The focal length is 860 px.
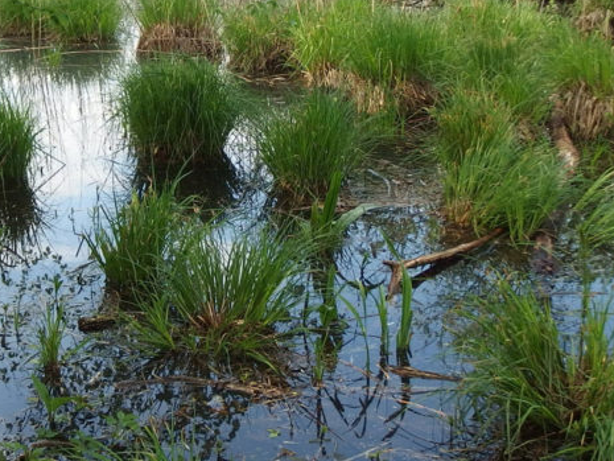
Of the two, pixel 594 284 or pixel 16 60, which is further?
pixel 16 60

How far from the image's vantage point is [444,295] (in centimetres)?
401

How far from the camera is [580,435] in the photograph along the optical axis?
2826 mm

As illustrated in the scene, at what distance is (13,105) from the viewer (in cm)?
644

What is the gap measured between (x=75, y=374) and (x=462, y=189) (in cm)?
232

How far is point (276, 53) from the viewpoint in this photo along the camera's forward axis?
8.39m

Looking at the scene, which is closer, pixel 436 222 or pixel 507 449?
pixel 507 449

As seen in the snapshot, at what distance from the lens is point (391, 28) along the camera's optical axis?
6.73 metres

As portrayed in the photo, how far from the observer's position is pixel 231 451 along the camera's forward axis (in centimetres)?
292

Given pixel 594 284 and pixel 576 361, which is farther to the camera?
pixel 594 284

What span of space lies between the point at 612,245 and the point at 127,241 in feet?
7.89

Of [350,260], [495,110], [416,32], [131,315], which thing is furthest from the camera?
[416,32]

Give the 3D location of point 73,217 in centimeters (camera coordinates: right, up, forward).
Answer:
(-137, 8, 495)

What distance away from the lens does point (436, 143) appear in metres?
5.83

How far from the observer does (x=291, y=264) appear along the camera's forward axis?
3782 mm

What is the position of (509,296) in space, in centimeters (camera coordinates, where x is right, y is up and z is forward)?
(71, -23, 319)

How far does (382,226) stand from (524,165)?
831 mm

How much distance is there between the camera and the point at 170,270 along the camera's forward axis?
3.67 m

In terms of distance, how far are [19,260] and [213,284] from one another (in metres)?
1.38

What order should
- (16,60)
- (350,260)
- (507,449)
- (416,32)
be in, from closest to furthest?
(507,449) < (350,260) < (416,32) < (16,60)

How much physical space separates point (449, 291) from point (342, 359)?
0.79 metres

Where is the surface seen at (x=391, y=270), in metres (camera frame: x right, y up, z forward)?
(0.40, -0.18, 4.23)

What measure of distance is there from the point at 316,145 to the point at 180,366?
2.03m
